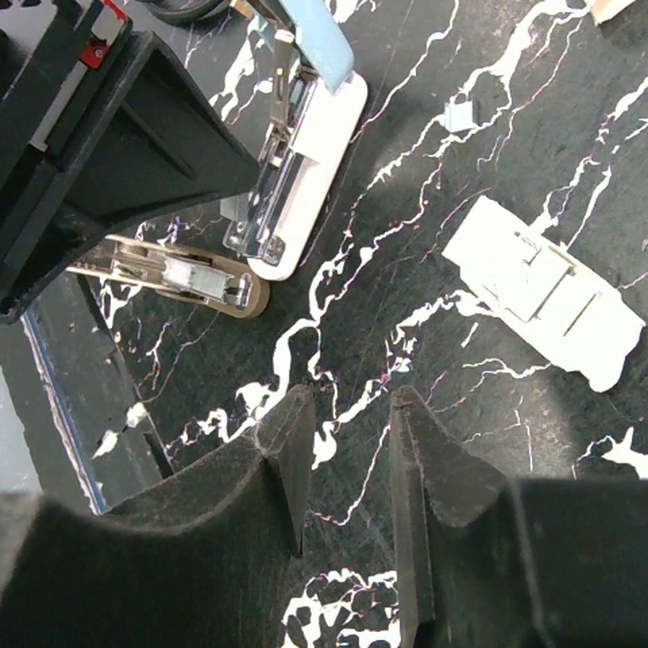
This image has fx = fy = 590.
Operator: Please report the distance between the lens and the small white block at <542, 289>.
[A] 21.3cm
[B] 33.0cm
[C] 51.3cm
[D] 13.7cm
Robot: A
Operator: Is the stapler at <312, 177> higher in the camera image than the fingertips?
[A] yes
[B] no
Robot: A
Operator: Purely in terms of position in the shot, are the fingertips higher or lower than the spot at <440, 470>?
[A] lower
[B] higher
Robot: B
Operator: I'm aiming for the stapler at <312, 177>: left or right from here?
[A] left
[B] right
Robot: A
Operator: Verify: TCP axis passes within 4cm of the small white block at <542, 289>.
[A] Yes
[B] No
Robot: B
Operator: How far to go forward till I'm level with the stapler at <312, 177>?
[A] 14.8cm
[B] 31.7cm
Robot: A
